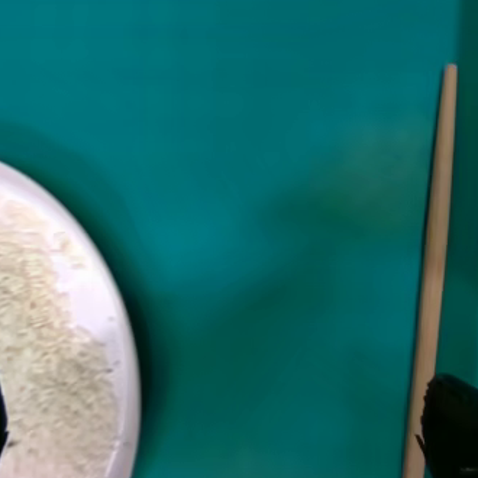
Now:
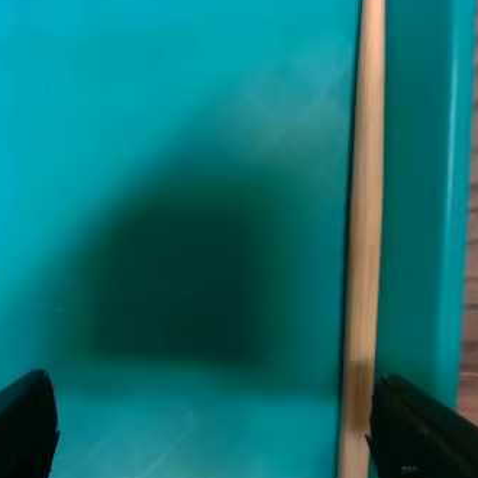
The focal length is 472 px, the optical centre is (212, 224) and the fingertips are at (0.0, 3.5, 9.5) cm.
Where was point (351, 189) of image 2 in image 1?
[426, 224]
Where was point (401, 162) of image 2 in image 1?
[462, 204]
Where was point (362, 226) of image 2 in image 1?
[433, 248]
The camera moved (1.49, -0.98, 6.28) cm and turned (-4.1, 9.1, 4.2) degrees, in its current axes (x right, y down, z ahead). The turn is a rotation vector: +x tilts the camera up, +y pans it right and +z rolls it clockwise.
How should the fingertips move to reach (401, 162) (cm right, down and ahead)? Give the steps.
Match in image 1: (462, 204)
Lens distortion: small
With the camera's turn undone = (462, 204) rotated by (4.1, -9.1, -4.2) degrees = (371, 158)
Parallax in x = 371 - 401 = -30 px
Pixels from centre = 371 - 212 = 159 px
Depth = (focal length * move right - pixels from centre * move ahead) / parallax = (472 * 1.49 - 159 * 6.28) / (-30) = (703.28 - 998.52) / (-30) = -295.24 / (-30) = 9.8 cm
Right of the camera = (x - centre x) * depth / focal length = (401 - 212) * 9.8 / 472 = 3.9 cm
Down from the camera = (y - centre y) * depth / focal length = (162 - 224) * 9.8 / 472 = -1.3 cm
Offset = (right, down, depth) - fingertips = (3.9, -1.3, 9.8) - (0.0, 3.5, 9.5) = (3.9, -4.8, 0.3) cm
Between the fingers? no
